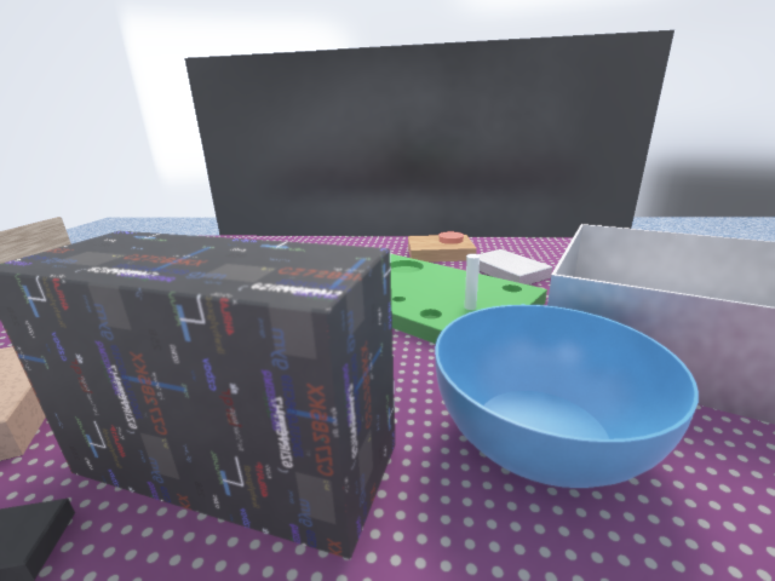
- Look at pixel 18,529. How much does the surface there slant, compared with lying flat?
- ~0 degrees
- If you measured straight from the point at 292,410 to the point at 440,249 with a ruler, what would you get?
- ~34.5 cm
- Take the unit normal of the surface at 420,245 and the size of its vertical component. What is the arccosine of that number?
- ~2 degrees
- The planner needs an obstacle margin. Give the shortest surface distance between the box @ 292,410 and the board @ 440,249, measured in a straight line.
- ~27.2 cm
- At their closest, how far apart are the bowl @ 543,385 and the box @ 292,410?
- ~2.0 cm
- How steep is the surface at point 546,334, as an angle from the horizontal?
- ~75 degrees
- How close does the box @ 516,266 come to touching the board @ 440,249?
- ~1.3 cm
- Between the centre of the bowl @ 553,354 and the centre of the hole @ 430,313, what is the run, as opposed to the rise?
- ~12.5 cm
